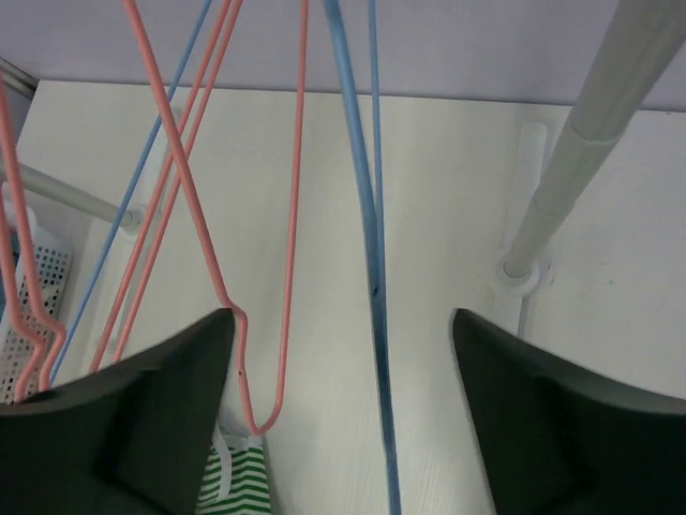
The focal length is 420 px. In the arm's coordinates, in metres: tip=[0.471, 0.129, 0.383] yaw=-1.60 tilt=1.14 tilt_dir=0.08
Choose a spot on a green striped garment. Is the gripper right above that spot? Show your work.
Green striped garment: at (249, 494)
Spot straight below the gripper: (418, 356)
Error right in the image: about -0.193 m
Error up in the image: about -0.152 m
Image right, in the arm's axes = (cos(yaw), sin(yaw)) = (cos(-1.60), sin(-1.60)) = (-0.029, -1.000)
Image up, in the arm's axes = (-sin(yaw), cos(yaw)) = (1.000, -0.029)
Move = error right * image right + error up * image up = -0.193 * (-0.029, -1.000) + (-0.152) * (1.000, -0.029) = (-0.146, 0.197) m
New position = tip + move = (0.471, 0.129) + (-0.146, 0.197) = (0.325, 0.326) m
Length of the move = sqrt((-0.146)^2 + 0.197^2) = 0.245 m
Lined up (within 0.02 m)? 0.245 >= 0.02, so no
